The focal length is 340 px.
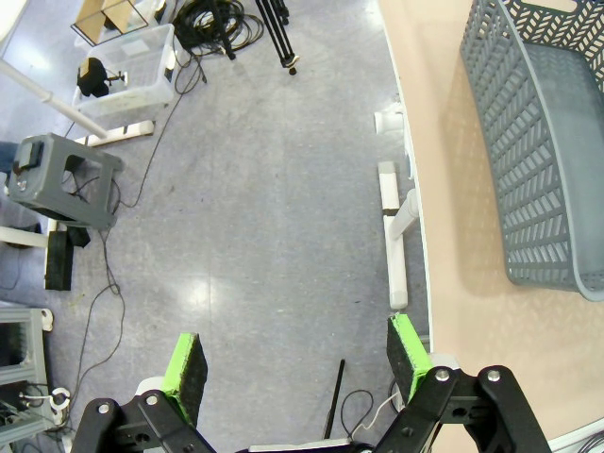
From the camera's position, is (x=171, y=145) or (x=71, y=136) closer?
(x=171, y=145)

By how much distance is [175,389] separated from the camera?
0.10m

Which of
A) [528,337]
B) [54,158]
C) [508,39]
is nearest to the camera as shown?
[508,39]

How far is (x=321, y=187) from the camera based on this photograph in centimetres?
122.3

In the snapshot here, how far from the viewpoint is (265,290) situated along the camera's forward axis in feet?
3.92

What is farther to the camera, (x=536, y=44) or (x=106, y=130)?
(x=106, y=130)

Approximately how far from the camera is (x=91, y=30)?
1.26 meters

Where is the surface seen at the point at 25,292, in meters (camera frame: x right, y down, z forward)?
(-1.484, 0.346, 1.387)

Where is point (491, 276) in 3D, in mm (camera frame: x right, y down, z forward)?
(180, 46, 285)

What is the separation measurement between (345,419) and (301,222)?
2.401ft

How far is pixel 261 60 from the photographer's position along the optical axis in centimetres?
135.4

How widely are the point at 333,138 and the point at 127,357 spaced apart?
1222mm

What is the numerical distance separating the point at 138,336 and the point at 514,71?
4.733 ft

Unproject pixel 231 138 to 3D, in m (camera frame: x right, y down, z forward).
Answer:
(-0.272, -0.356, 1.309)

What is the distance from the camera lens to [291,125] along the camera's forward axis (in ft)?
4.20

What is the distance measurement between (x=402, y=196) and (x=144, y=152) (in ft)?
3.56

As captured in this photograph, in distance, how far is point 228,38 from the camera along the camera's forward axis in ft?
4.62

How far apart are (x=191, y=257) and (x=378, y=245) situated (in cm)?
69.7

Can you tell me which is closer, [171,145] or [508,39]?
[508,39]

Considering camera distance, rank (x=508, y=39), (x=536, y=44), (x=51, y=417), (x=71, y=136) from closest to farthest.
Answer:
(x=508, y=39)
(x=536, y=44)
(x=51, y=417)
(x=71, y=136)

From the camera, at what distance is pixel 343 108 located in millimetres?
1261

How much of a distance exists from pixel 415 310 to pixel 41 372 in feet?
5.43

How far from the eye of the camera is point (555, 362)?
0.26 metres
